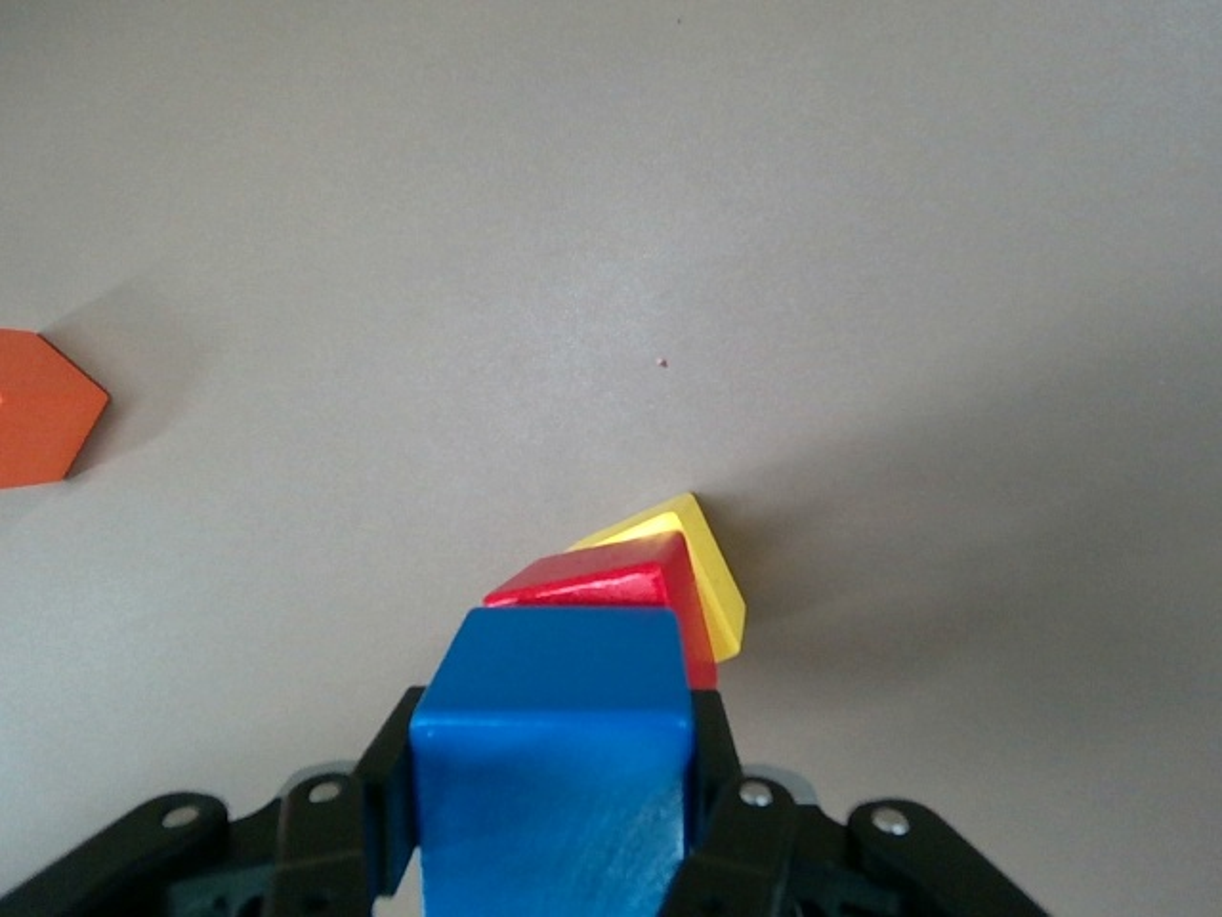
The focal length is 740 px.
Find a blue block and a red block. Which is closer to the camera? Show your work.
Blue block: pixel (554, 715), depth ≈ 12.6 cm
Red block: pixel (642, 572), depth ≈ 17.8 cm
Depths: 12.6 < 17.8
Closer to the camera: blue block
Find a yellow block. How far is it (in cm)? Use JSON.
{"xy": [680, 514], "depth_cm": 24.7}
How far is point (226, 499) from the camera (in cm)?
32.2
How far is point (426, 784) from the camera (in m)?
0.126
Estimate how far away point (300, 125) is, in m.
0.298
